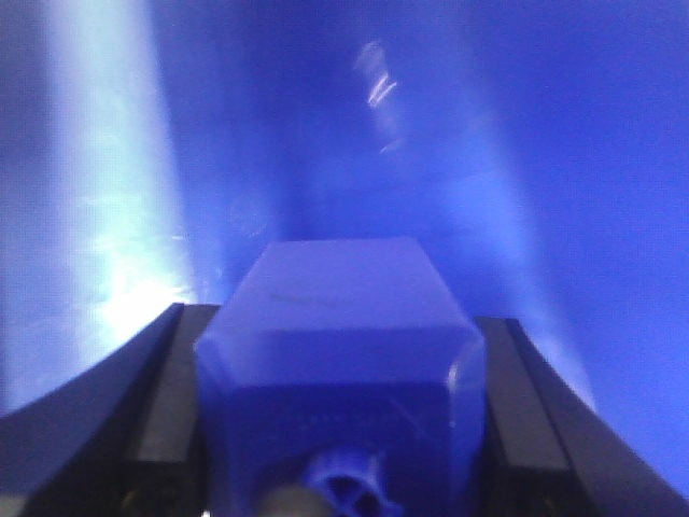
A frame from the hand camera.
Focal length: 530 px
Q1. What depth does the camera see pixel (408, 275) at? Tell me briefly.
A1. 0.098 metres from the camera.

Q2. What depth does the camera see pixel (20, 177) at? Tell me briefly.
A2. 0.291 metres from the camera.

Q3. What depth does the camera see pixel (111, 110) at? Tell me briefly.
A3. 0.303 metres from the camera.

